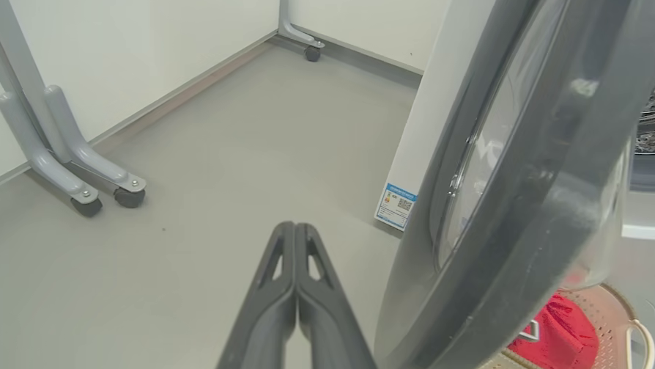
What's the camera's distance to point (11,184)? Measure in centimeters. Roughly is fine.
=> 65 centimeters
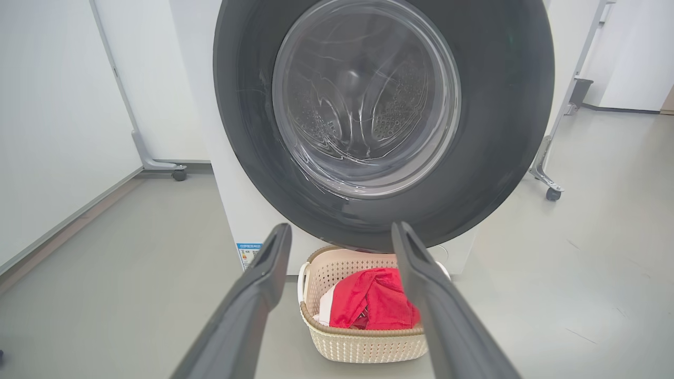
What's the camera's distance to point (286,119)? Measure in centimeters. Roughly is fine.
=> 51 centimeters
